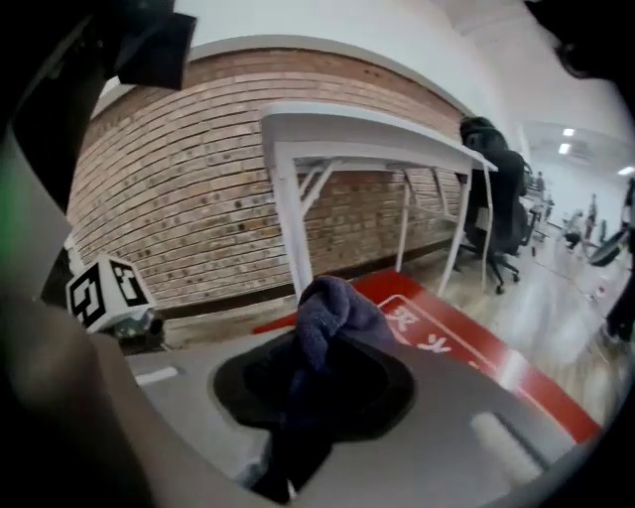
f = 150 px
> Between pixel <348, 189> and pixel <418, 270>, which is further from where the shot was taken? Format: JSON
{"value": "pixel <418, 270>"}
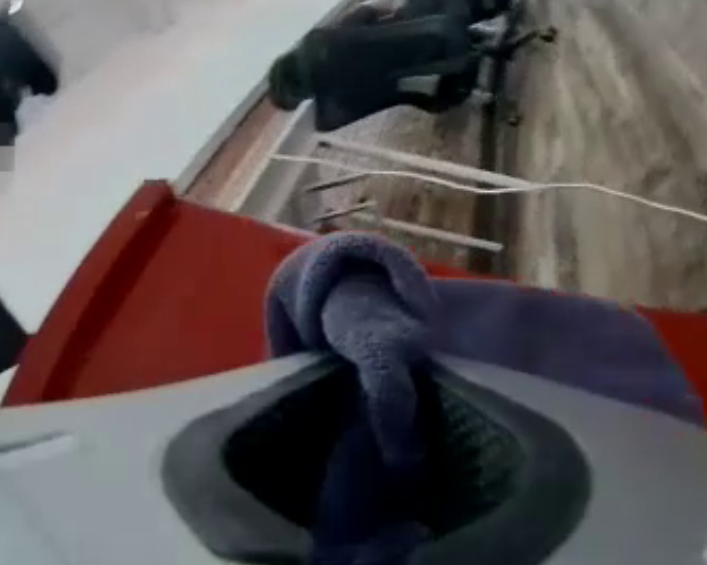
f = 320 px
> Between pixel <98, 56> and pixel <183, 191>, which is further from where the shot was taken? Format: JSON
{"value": "pixel <98, 56>"}
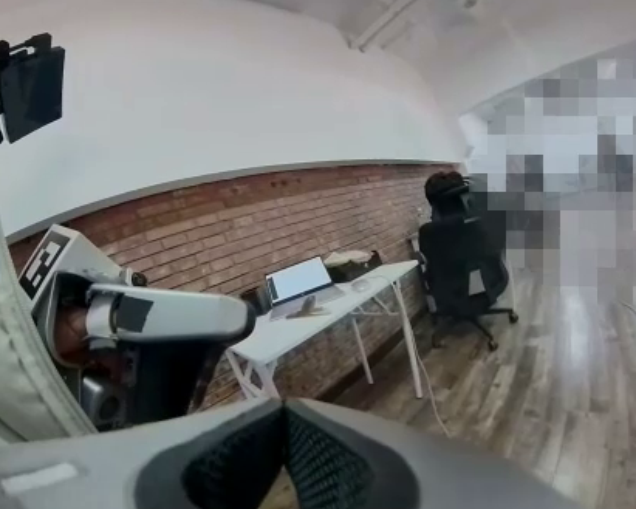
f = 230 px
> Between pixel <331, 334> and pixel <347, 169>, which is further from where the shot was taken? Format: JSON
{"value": "pixel <347, 169>"}
